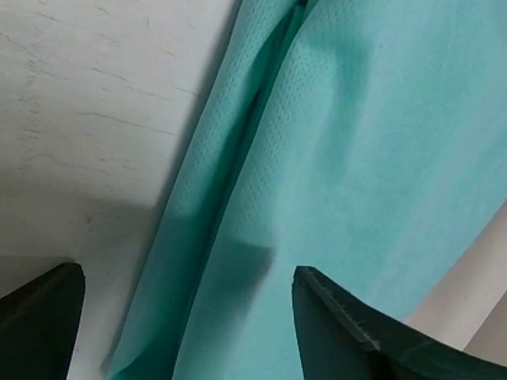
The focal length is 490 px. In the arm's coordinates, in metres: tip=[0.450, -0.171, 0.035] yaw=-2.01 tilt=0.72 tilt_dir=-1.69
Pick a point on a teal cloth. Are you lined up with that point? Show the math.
Teal cloth: pixel (414, 55)
Going straight down, the gripper lands at: (152, 246)
Error right in the picture ≈ 0.093 m
Error up in the picture ≈ 0.047 m
Picture right, in the arm's axes = (cos(yaw), sin(yaw)) = (cos(-2.01), sin(-2.01)) = (-0.425, -0.905)
Picture up, in the arm's axes = (-sin(yaw), cos(yaw)) = (0.905, -0.425)
Move = error right · picture right + error up · picture up = 0.093 · (-0.425, -0.905) + 0.047 · (0.905, -0.425) = (0.003, -0.104) m
Target = tip + move = (0.450, -0.171) + (0.003, -0.104) = (0.453, -0.275) m
Length of the move = √(0.003² + (-0.104)²) = 0.104 m
Lined up (within 0.02 m)? 0.104 ≥ 0.02, so no
